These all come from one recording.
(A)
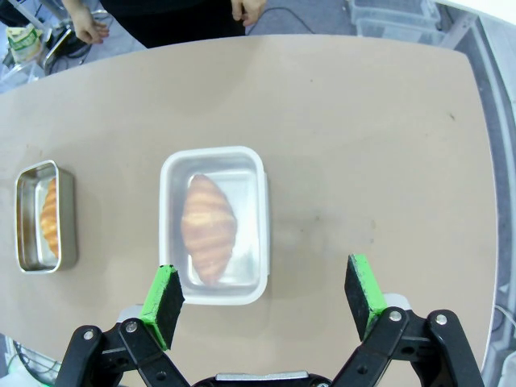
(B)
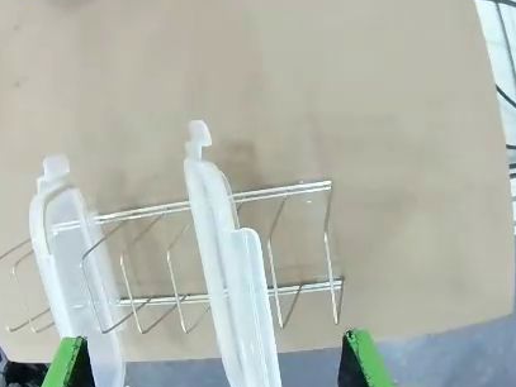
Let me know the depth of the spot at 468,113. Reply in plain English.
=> Maybe 34.2 cm.
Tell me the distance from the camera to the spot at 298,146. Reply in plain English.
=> Roughly 37.6 cm.
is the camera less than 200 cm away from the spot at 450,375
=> yes
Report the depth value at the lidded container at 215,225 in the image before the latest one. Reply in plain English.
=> Maybe 36.1 cm.
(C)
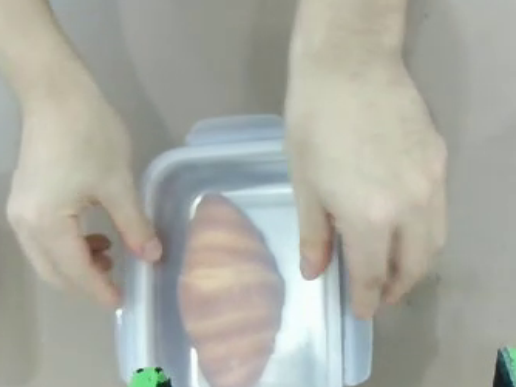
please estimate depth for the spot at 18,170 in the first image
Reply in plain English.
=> About 47.3 cm.
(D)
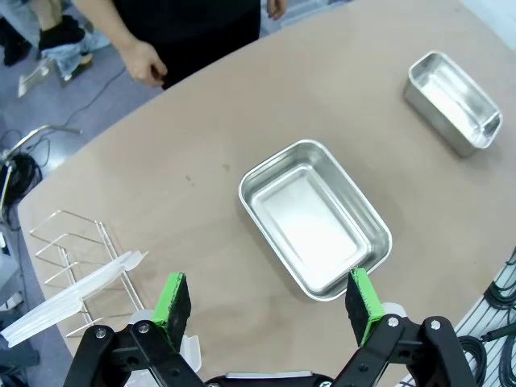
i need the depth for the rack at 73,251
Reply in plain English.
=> The camera is 39.5 cm from the rack at 73,251.
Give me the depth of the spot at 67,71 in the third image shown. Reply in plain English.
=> The depth is 32.2 cm.
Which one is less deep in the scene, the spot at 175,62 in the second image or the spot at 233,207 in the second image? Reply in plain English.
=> The spot at 233,207 in the second image, it seems.
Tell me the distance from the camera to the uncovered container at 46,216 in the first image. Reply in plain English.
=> The depth is 39.2 cm.
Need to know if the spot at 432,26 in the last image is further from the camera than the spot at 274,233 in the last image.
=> yes
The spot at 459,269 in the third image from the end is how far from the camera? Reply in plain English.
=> Maybe 37.4 cm.
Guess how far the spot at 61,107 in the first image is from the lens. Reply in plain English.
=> It's about 47.6 cm away.
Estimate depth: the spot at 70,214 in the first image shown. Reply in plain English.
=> Roughly 42.1 cm from the viewpoint.
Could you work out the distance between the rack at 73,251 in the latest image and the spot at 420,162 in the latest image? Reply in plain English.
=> Somewhere around 56.9 cm.
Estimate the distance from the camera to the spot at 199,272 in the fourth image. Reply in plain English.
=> 38.0 cm from the camera.
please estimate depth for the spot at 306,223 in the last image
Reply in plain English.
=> Roughly 39.2 cm from the viewpoint.
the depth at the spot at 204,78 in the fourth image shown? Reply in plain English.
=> Looks like 47.4 cm.
